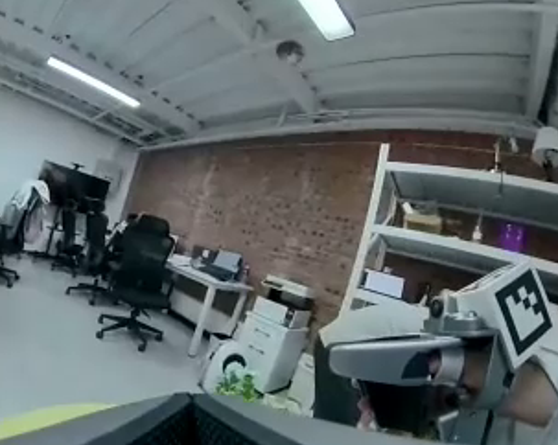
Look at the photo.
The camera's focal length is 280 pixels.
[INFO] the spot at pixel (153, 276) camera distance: 242 cm
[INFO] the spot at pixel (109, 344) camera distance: 182 cm
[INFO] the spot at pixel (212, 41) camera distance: 242 cm
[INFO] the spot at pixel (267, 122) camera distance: 346 cm
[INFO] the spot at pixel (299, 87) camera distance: 278 cm
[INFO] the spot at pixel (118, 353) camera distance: 174 cm
